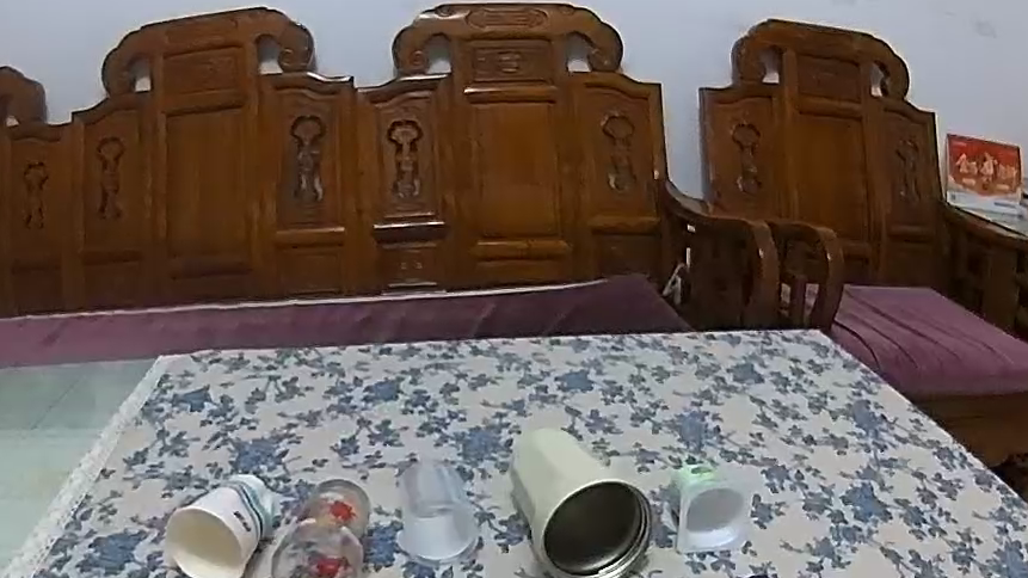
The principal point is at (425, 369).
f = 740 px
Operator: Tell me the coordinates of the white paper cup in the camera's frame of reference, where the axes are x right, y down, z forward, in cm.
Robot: (-16.0, 11.3, 53.8)
